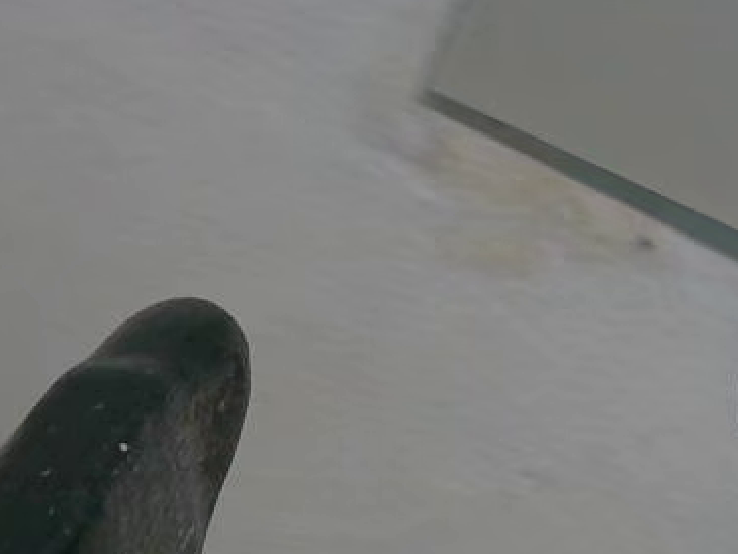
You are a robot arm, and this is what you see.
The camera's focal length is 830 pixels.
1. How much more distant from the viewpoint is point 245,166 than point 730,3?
around 6.5 cm
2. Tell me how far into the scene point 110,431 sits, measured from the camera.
around 7.2 cm
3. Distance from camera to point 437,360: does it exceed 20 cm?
yes
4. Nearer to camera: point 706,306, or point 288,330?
point 706,306
